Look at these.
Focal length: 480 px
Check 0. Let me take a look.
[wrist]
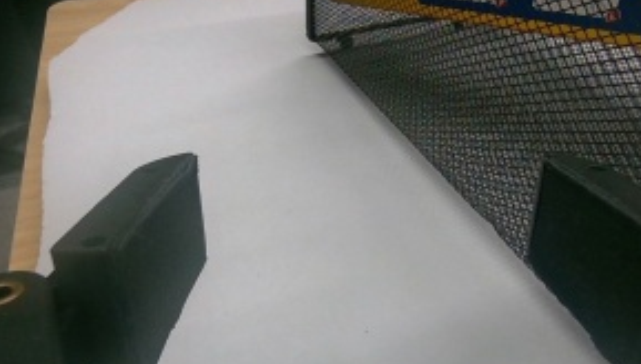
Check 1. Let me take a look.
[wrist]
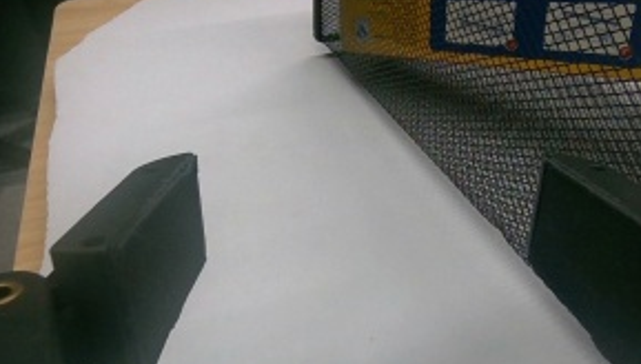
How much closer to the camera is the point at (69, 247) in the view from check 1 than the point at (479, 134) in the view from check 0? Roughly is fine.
22 cm

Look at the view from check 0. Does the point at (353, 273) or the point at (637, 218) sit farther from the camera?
The point at (353, 273)

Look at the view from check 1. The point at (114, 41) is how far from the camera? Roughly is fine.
Around 39 cm

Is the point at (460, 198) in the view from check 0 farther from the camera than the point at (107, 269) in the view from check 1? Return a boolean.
True

